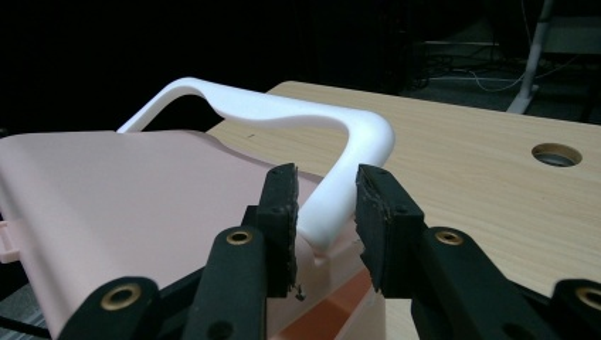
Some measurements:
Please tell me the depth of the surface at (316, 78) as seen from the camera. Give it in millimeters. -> 1835 millimetres
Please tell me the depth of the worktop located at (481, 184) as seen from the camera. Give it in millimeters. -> 372 millimetres
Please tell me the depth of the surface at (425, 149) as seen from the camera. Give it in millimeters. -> 443 millimetres
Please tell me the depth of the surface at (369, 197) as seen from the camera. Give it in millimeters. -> 82 millimetres
